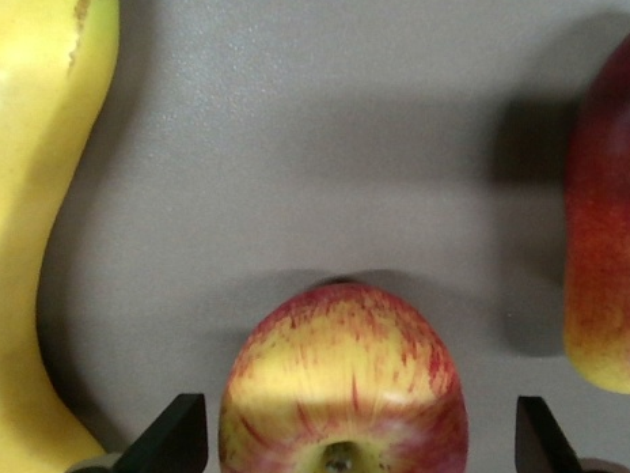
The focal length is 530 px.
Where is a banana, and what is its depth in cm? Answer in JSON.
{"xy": [38, 42], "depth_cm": 13.7}
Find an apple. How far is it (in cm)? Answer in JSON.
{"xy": [342, 427], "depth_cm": 12.9}
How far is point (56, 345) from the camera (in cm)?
19.0
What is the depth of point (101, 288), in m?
0.186
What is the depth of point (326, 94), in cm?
17.5
